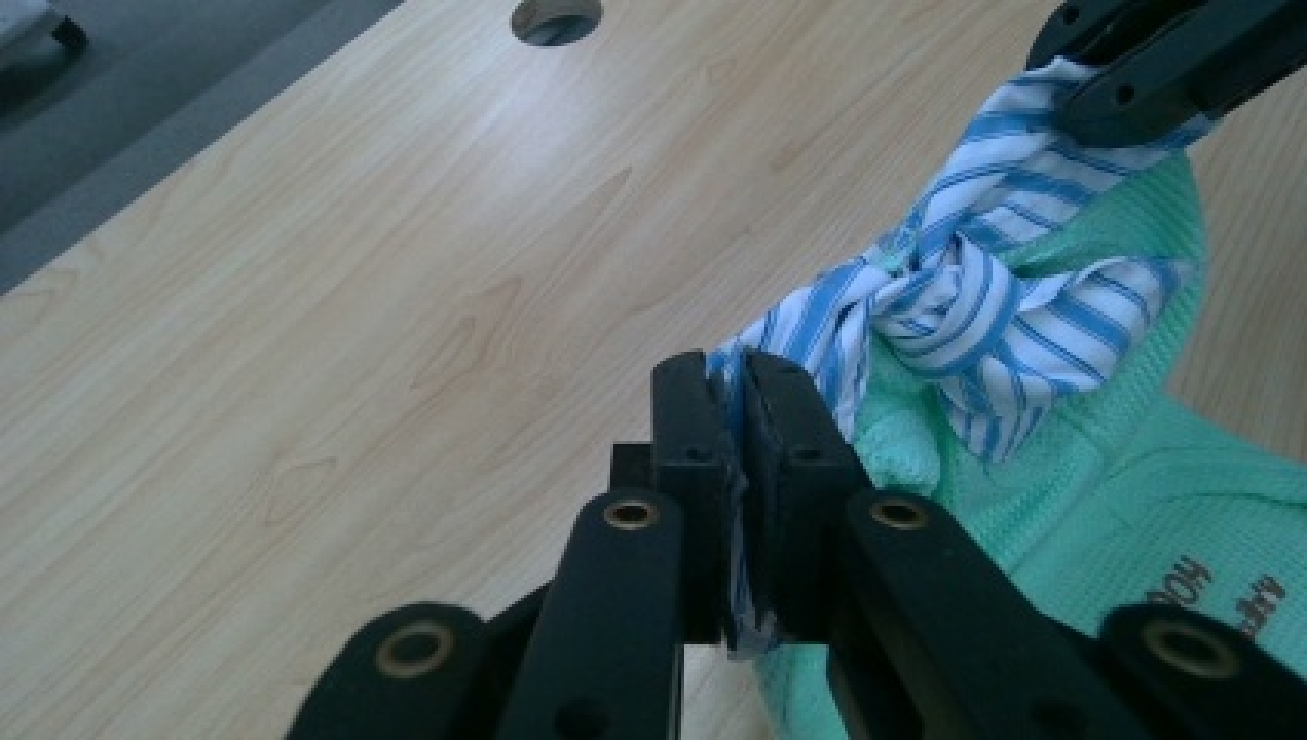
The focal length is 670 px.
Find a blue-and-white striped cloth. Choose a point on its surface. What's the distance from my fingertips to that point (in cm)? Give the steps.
Where the fingertips would meet: pixel (710, 414), depth ≈ 11.4 cm
Blue-and-white striped cloth: pixel (1015, 340), depth ≈ 11.5 cm
Forward = object depth − fingertip depth = 11.5 − 11.4 = 0.1 cm
Right of the fingertips ≈ 5.3 cm
Down from the fingertips ≈ -1.3 cm
Total distance = √(forward² + right² + down²) = √(0.1² + 5.3² + (-1.3)²) = 5.5 cm
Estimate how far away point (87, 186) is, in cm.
112.9
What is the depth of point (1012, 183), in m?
0.114
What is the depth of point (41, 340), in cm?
28.4
